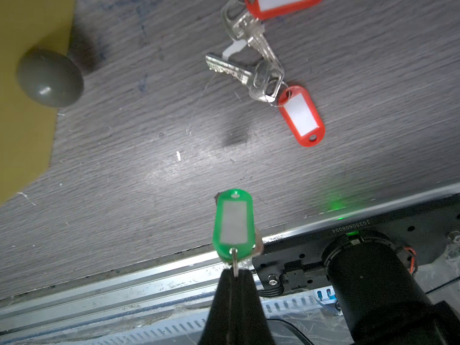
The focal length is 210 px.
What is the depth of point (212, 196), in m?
0.19
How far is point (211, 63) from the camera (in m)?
0.14
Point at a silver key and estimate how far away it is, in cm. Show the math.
Position in the image: (256, 78)
Edges: (206, 61), (280, 86)
Size in the image = √((280 - 206)² + (86 - 61)²) = 78 px
Real size ≈ 5.2 cm
Distance = focal length · real size / size in the image = 210 · 5.2 / 78 = 14.0 cm
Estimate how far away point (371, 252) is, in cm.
17.5
